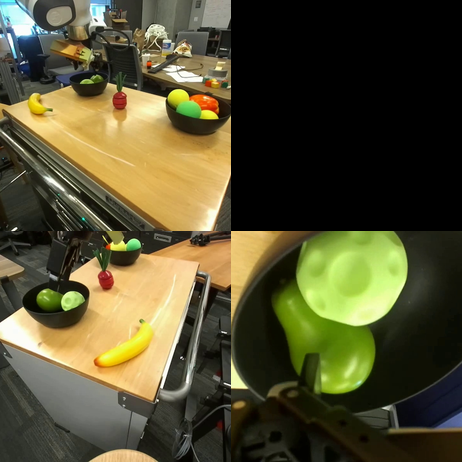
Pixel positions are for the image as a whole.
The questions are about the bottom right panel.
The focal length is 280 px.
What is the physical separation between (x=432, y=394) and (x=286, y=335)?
165.5 cm

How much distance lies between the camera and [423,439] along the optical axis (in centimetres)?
8.9

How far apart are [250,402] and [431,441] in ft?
0.216

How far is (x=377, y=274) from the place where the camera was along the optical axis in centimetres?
15.3

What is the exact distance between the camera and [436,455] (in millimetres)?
83

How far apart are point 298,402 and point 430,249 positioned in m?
0.146

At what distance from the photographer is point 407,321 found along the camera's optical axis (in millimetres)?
249

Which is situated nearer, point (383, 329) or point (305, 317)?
point (305, 317)

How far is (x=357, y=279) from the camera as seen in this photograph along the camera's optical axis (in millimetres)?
154

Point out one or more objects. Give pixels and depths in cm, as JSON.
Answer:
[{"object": "glossy green fruit", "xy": [340, 359], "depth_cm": 19.8}, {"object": "pale green dimpled ball", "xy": [352, 273], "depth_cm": 15.3}]

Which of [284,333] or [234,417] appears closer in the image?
[234,417]

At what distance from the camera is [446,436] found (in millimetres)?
90

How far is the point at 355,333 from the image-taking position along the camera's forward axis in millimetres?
204

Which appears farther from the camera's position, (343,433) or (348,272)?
(348,272)

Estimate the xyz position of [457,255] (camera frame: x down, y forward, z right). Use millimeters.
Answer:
(-56, 177, 69)

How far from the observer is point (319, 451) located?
0.094 metres

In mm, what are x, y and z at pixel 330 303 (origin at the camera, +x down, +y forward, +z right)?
(-24, 162, -9)

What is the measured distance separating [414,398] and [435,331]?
65.82 inches
